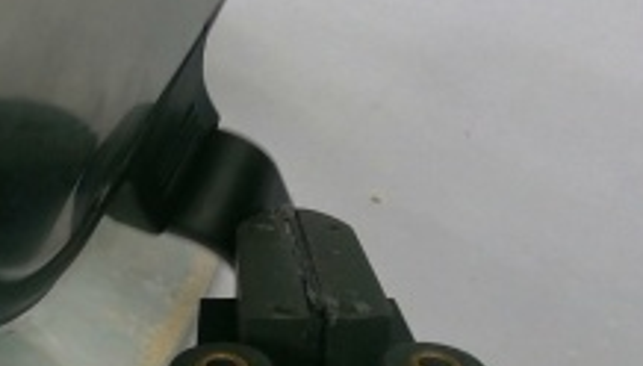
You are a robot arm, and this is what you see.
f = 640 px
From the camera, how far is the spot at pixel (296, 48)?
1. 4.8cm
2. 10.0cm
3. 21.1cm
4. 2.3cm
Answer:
3.
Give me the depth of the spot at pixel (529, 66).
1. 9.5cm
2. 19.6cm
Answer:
2.
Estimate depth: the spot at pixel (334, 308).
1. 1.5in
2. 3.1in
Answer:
2.
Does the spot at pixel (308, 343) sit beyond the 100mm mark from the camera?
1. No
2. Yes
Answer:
1.
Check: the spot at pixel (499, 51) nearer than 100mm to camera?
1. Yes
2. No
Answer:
2.
